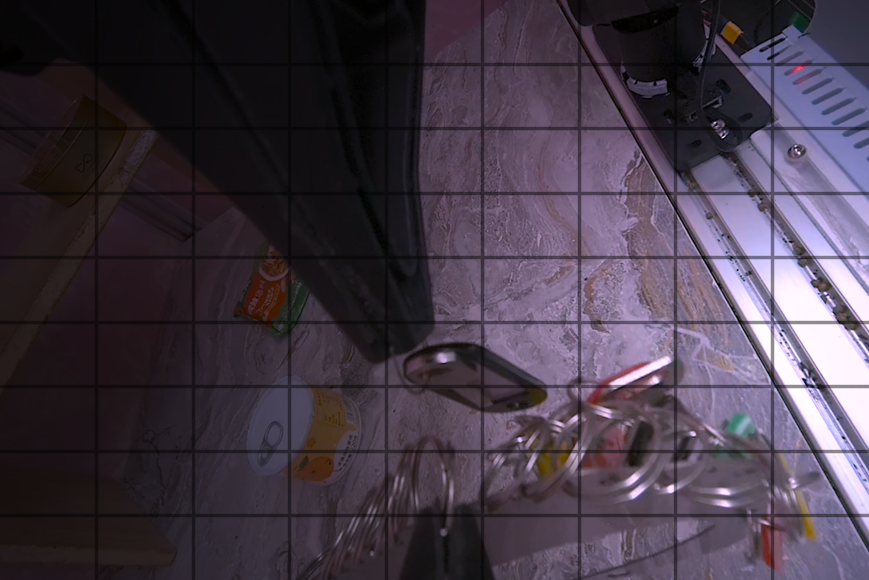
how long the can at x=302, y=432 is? Around 9.7 cm.
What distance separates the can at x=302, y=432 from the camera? Around 36.3 cm.
